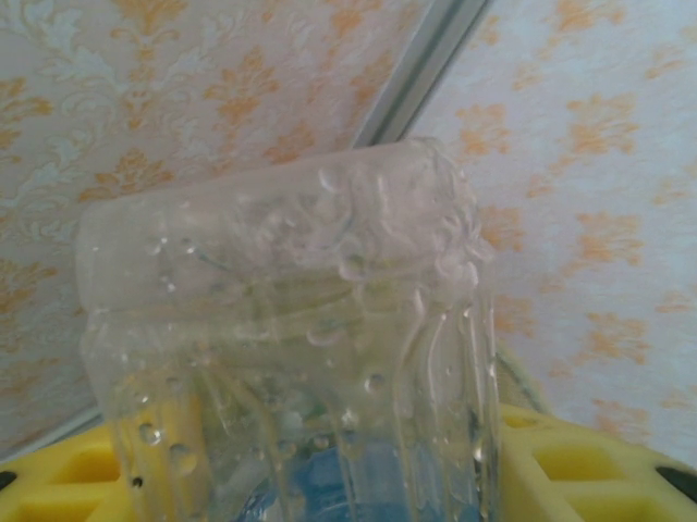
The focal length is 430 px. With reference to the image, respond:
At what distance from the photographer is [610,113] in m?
0.327

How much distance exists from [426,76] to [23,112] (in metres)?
0.307

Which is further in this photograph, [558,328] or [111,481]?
[558,328]

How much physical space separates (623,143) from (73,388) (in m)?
0.528

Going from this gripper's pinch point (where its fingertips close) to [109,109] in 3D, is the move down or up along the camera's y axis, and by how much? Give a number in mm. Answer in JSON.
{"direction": "up", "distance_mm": 110}

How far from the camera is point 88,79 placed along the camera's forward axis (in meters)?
0.192

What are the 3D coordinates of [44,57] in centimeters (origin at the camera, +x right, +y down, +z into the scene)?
(-12.1, -8.3, 17.2)

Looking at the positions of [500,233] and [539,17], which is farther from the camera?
[500,233]

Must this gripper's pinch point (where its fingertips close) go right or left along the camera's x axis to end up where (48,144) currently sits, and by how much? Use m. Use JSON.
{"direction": "left", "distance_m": 0.141}

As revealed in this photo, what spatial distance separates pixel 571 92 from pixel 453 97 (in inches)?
3.94

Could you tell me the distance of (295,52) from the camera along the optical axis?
0.902ft

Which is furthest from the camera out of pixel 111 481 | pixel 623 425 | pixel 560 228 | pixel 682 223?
pixel 623 425

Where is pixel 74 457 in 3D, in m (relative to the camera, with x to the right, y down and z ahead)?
(-0.042, 0.031, 0.067)

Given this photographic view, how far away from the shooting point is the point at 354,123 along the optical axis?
40.5 cm

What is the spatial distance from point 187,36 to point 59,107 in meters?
0.069

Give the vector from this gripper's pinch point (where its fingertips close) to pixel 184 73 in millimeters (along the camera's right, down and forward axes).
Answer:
(-86, -135, 133)

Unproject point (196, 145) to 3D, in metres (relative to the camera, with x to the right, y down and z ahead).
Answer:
(-0.095, -0.075, 0.275)

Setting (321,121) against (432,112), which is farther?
(432,112)

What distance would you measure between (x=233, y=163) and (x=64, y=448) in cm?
27.3

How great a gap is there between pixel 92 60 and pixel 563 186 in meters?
0.351

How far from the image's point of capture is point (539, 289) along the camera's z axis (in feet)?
1.355

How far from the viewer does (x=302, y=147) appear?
1.219 ft

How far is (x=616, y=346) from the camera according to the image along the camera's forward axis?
0.387 meters

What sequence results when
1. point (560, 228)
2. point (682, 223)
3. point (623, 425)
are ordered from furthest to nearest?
point (623, 425) → point (560, 228) → point (682, 223)

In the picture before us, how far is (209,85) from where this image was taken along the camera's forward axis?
0.245 meters

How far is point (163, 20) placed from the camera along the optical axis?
19.6 centimetres

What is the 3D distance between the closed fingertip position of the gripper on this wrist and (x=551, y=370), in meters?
0.409
